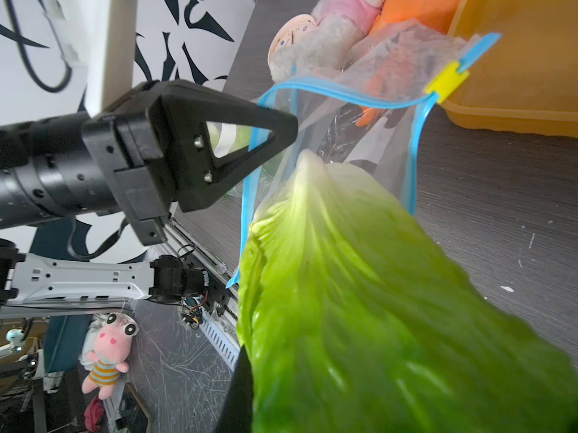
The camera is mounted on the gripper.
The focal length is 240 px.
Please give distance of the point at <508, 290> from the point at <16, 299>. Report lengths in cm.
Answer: 63
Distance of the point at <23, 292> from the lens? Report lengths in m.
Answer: 0.31
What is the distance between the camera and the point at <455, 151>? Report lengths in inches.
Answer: 14
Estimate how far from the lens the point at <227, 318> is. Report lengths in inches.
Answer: 20
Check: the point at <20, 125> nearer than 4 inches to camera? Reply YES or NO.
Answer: NO.
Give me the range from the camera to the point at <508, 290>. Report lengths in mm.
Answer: 299
